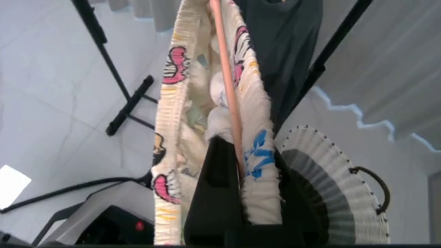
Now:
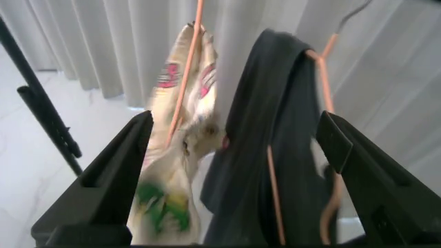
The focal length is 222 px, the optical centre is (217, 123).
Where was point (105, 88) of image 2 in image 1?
[111, 1]
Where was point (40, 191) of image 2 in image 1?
[77, 93]
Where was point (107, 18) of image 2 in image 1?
out of view
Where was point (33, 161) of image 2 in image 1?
[64, 70]
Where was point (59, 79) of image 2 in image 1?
out of view
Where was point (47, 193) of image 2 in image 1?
[83, 94]
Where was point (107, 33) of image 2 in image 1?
out of view
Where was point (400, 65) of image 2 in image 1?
out of view
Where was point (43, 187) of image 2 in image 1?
[78, 89]
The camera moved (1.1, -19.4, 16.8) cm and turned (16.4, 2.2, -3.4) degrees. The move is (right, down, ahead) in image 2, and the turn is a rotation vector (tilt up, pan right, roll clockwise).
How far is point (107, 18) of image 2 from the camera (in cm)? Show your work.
Match in image 1: out of view, so can't triangulate
Depth ≈ 108.1 cm
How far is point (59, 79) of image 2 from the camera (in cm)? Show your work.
Match in image 1: out of view, so can't triangulate
Depth ≈ 154.0 cm
